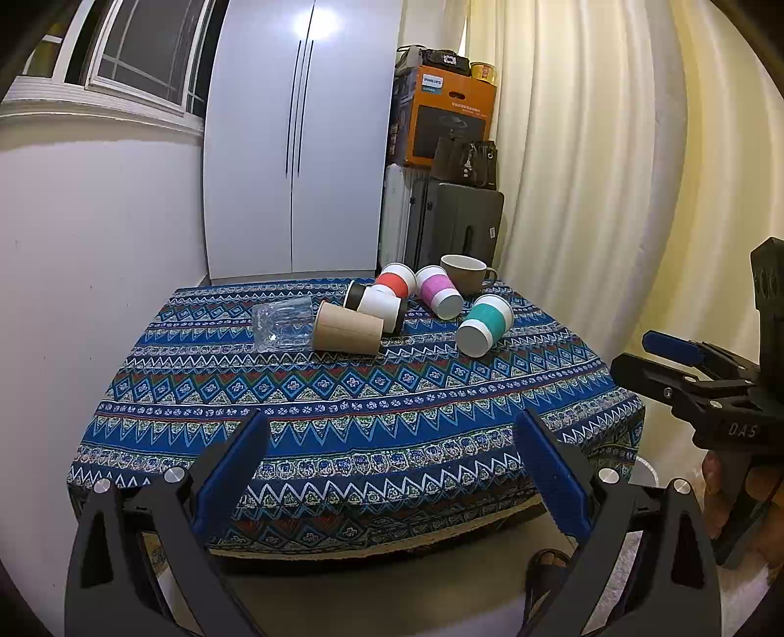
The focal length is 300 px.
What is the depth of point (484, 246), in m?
1.324
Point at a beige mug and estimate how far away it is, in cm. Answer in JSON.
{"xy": [466, 273], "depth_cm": 58.5}
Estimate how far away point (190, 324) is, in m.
0.430
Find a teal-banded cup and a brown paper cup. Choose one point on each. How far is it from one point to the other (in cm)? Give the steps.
Teal-banded cup: at (491, 317), depth ≈ 42.7 cm
Brown paper cup: at (338, 330), depth ≈ 38.3 cm
Offset in the image plane ≈ 21.3 cm
Depth offset = 42.7 - 38.3 = 4.4 cm
Total distance = √(offset in the image plane² + depth offset²) = √(21.3² + 4.4²) = 21.7 cm
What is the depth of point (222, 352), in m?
0.382
